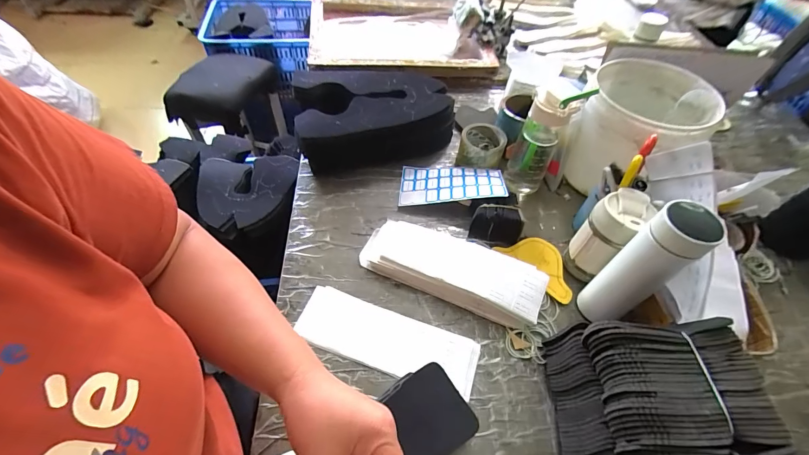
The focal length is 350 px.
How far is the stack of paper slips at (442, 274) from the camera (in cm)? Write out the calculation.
Edges: (370, 237), (540, 306)
True span ≈ 29.8 cm
Span in pixels = √((540 − 370)² + (306 − 237)²) = 183 px
Distance from the camera = focal length × true span / span in pixels = 350 × 29.8 / 183 = 57.0 cm
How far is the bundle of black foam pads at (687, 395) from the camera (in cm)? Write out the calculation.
Edges: (585, 330), (791, 445)
True span ≈ 24.2 cm
Span in pixels = √((791 − 585)² + (445 − 330)²) = 236 px
Distance from the camera = focal length × true span / span in pixels = 350 × 24.2 / 236 = 35.9 cm
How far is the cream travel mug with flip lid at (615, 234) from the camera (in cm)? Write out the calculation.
Edges: (642, 191), (567, 270)
True span ≈ 16.9 cm
Span in pixels = √((642 − 567)² + (270 − 191)²) = 109 px
Distance from the camera = focal length × true span / span in pixels = 350 × 16.9 / 109 = 54.3 cm
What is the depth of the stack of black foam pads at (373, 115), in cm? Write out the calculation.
Edges: (294, 121), (454, 121)
True span ≈ 34.8 cm
Span in pixels = 454 − 294 = 160 px
Distance from the camera = focal length × true span / span in pixels = 350 × 34.8 / 160 = 76.1 cm
